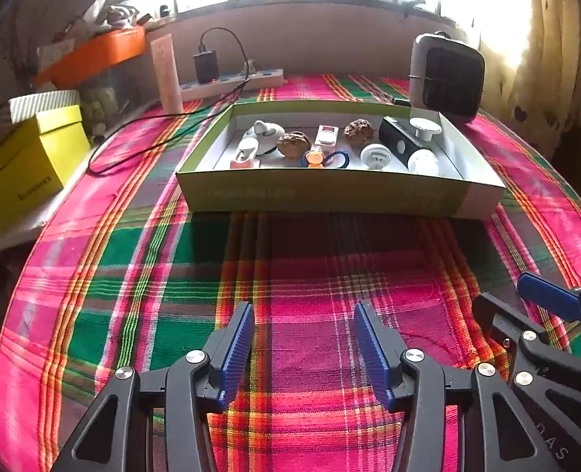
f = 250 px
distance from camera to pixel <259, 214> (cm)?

17.7 centimetres

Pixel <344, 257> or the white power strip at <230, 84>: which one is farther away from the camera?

The white power strip at <230, 84>

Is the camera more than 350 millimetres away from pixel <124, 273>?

No

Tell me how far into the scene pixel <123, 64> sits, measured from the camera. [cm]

37.0 centimetres

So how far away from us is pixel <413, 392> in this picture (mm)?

58 millimetres

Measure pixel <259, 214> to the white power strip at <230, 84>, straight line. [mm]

371 millimetres

